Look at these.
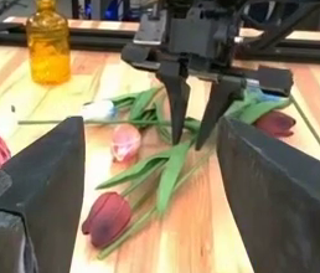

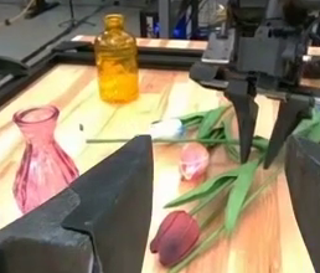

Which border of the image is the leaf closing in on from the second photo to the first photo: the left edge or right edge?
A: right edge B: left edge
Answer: B
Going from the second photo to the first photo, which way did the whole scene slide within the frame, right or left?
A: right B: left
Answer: B
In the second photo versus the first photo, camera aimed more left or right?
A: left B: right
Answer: A
